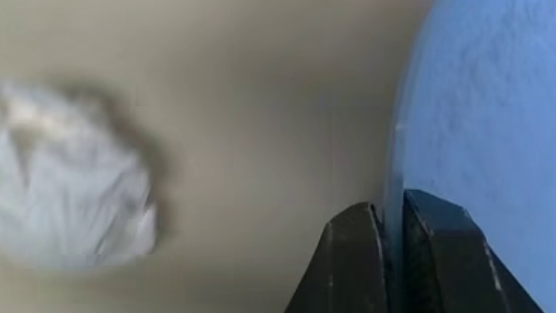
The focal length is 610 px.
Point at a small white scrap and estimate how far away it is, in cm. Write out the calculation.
Location: (53, 196)
Endpoints: (34, 268), (84, 99)
Size in the image = √((84 − 34)² + (268 − 99)²) = 176 px
True size ≈ 3.6 cm
Distance from the camera = focal length × true size / size in the image = 610 × 3.6 / 176 = 12.5 cm
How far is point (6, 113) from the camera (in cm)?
12.6
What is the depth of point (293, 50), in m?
0.146
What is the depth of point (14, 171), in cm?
12.2
